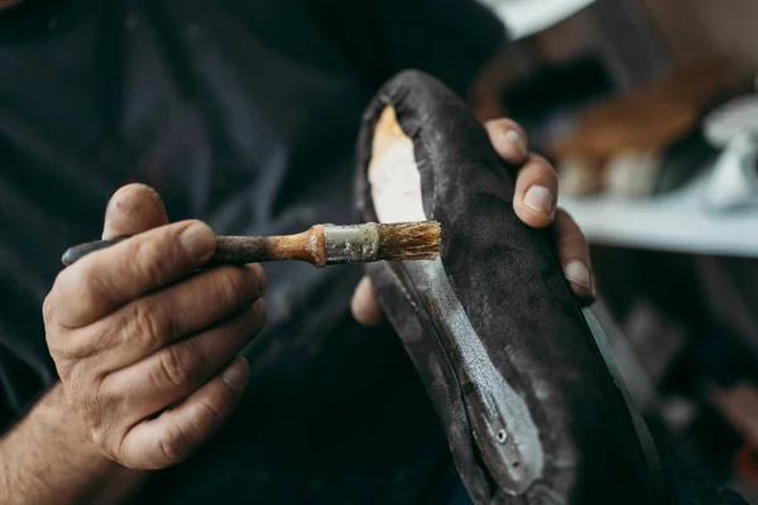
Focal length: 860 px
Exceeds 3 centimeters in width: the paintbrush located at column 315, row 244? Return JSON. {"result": false}
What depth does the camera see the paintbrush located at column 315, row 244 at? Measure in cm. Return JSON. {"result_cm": 35.0}
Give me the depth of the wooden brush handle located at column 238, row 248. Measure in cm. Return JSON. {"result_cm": 35.5}
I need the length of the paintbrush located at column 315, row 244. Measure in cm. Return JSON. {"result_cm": 15.5}
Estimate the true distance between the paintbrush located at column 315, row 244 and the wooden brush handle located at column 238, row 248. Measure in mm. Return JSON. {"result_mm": 33}
